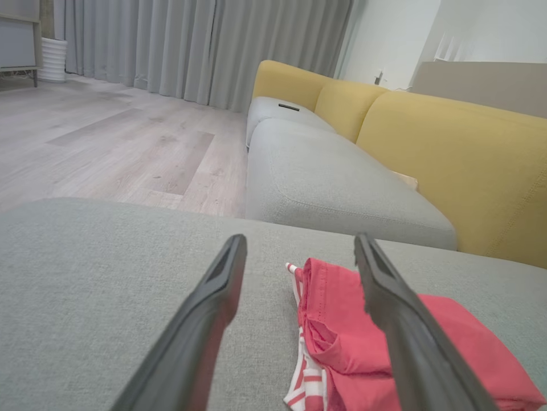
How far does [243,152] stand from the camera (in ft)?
6.88

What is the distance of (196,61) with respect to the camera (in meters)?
3.38

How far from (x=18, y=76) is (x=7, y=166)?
213.0 cm

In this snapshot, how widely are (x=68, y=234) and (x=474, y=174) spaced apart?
94.6 centimetres

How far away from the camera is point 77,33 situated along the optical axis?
3.18 metres

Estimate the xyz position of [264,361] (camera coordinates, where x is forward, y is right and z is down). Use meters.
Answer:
(0.216, -0.007, 0.123)

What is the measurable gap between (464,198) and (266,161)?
2.040 ft

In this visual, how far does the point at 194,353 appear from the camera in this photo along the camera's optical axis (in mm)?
62

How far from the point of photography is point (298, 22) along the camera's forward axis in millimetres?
3285

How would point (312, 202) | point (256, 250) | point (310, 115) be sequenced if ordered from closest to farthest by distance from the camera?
point (256, 250) → point (312, 202) → point (310, 115)

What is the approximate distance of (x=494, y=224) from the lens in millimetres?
685

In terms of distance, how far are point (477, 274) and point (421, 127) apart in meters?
0.83

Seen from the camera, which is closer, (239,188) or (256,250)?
(256,250)

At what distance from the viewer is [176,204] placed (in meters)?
1.18

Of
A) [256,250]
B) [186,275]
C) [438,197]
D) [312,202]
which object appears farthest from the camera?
[438,197]

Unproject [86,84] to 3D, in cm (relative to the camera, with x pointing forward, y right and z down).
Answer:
(291.9, -185.3, -119.7)

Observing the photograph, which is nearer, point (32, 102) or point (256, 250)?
point (256, 250)

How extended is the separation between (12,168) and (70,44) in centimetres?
288.9

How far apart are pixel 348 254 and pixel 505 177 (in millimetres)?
590

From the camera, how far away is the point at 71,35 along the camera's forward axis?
10.443 feet

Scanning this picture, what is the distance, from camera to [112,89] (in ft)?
9.89

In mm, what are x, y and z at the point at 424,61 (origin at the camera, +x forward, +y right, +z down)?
(1713, 959, -921)

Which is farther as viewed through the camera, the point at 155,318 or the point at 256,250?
the point at 256,250
